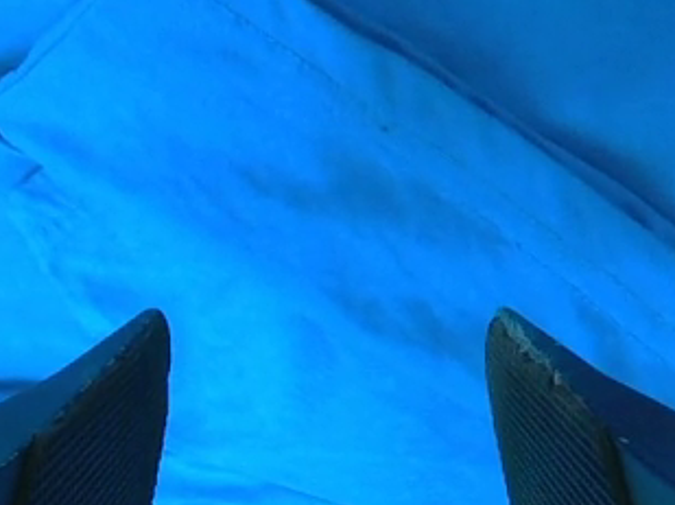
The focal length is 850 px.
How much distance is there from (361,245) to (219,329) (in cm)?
5.7

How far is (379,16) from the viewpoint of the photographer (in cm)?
16.5

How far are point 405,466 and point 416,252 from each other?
68 mm

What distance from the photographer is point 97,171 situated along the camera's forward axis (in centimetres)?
19.7

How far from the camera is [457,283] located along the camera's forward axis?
0.186 meters

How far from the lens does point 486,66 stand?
16.2 cm

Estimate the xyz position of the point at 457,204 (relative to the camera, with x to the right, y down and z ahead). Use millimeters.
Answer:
(25, -10, 177)

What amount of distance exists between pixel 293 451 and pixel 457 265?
3.31 inches

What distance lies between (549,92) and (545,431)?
0.072 m

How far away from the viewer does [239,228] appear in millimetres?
198

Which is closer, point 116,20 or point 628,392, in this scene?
point 628,392

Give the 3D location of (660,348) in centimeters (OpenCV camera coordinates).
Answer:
(6.4, 1.9, 16.8)

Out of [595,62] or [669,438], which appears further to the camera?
[595,62]

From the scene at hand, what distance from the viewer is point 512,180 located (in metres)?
0.168

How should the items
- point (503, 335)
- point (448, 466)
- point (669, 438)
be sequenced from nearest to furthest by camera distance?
point (669, 438) → point (503, 335) → point (448, 466)

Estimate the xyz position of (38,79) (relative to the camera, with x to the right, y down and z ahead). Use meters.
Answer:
(-0.067, -0.038, 0.186)

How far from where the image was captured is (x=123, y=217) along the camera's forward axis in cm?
20.9

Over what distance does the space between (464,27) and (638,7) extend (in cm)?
3.2

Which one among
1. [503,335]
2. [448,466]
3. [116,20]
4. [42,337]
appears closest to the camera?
[503,335]

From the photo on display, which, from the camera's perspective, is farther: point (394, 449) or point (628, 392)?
point (394, 449)

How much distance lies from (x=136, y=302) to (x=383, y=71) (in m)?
0.109

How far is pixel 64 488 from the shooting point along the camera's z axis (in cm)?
9.3

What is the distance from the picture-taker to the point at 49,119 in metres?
0.191
